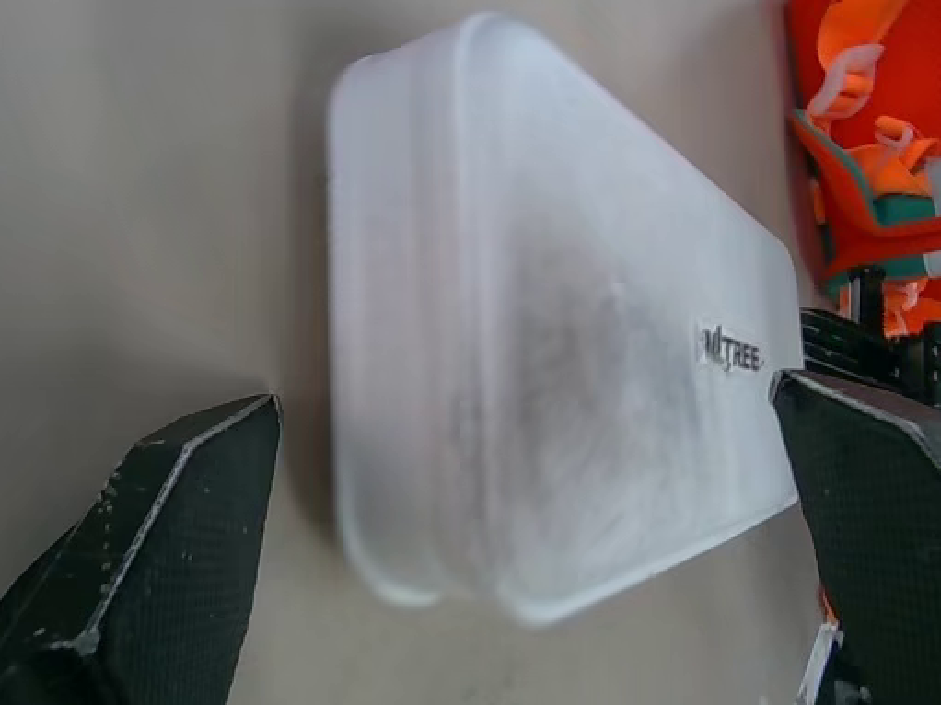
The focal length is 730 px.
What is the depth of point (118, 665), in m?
0.058
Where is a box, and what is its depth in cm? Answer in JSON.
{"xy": [553, 335], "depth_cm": 9.8}
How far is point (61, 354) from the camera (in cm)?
8.2
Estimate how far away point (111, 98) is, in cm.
8.9
